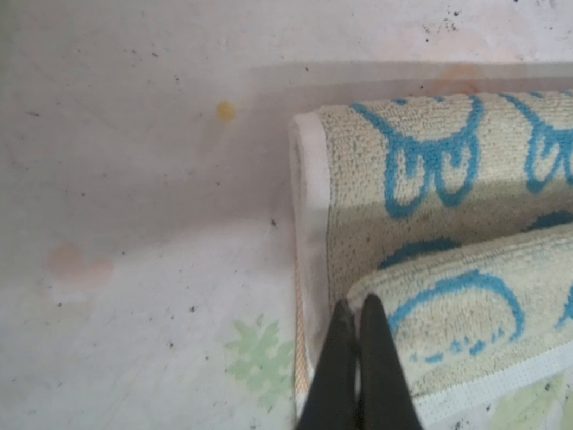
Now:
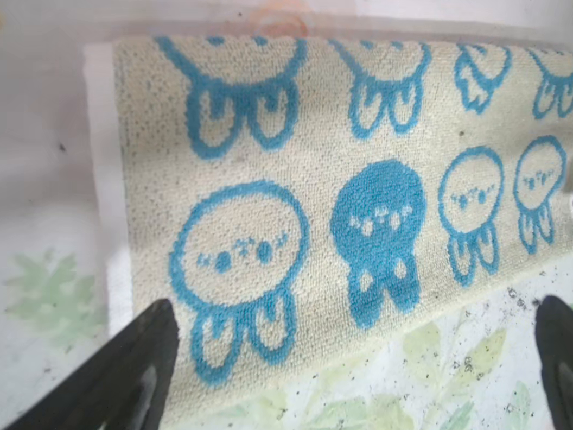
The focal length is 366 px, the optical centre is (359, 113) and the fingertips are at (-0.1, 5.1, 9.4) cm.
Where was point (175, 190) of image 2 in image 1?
[366, 248]
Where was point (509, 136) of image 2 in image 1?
out of view
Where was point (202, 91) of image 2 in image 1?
[398, 150]
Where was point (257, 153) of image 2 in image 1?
[439, 211]
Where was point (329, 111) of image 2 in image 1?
[507, 165]
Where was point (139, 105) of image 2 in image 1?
[347, 165]
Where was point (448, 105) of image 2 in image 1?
out of view
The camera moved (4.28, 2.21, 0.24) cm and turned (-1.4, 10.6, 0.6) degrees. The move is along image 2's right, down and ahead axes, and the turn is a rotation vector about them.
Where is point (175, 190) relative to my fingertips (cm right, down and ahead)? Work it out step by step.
Match in image 1: (366, 248)
Lens distortion: small
With the camera's turn undone = (366, 248) rotated by (1.4, -10.6, -0.6) degrees = (299, 240)
Shift in x = 299 − 175 = 124 px
Pixels from centre = 299 − 359 = -60 px
Depth = (focal length × move right − pixels from centre × move ahead) / shift = (366 × 4.28 − (-60) × 0.24) / 124 = (1566.48 − (-14.4)) / 124 = 1580.88 / 124 = 12.7 cm
Right of the camera ≈ -6.4 cm
Down from the camera ≈ 2.5 cm
Offset = (right, down, depth) − fingertips = (-6.4, 2.5, 12.7) − (-0.1, 5.1, 9.4) = (-6.3, -2.6, 3.3) cm
Is that point where the fingertips would close? no
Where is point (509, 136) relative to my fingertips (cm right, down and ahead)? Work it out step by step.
Match in image 1: out of view, so can't triangulate
Estimated depth ≈ 20.2 cm
Right of the camera = (x − centre x) × depth / focal length = (509 − 359) × 20.2 / 366 = 8.3 cm
Down from the camera = (y − centre y) × depth / focal length = (136 − 113) × 20.2 / 366 = 1.3 cm
Offset = (right, down, depth) − fingertips = (8.3, 1.3, 20.2) − (-0.1, 5.1, 9.4) = (8.4, -3.8, 10.8) cm
Is that point where the fingertips would close? no
